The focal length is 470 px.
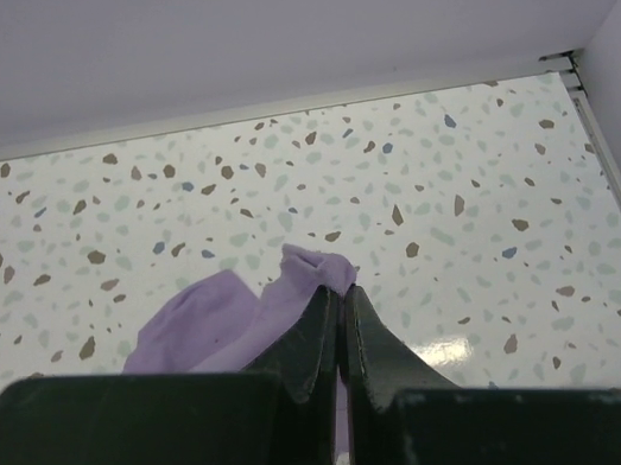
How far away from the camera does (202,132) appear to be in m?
0.600

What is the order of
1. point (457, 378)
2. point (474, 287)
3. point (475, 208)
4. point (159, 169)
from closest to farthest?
point (457, 378) < point (474, 287) < point (475, 208) < point (159, 169)

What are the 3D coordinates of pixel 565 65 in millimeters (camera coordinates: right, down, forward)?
(352, -230, 618)

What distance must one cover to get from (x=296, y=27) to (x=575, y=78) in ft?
1.281

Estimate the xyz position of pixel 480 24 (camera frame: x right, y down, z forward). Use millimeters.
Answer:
(205, -252, 552)

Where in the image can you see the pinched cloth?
(314, 273)

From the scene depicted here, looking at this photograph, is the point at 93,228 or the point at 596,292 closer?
the point at 596,292

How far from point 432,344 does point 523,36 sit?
1.349 ft

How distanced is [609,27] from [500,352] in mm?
441

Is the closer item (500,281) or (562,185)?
(500,281)

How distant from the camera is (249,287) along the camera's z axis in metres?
0.519

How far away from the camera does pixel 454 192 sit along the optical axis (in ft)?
1.793

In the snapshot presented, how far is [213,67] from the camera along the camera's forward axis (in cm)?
55.7

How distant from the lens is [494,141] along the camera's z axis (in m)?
0.569

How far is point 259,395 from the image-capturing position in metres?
0.036

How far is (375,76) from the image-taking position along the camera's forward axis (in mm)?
606

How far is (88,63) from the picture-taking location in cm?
52.6

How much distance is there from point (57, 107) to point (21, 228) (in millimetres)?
150
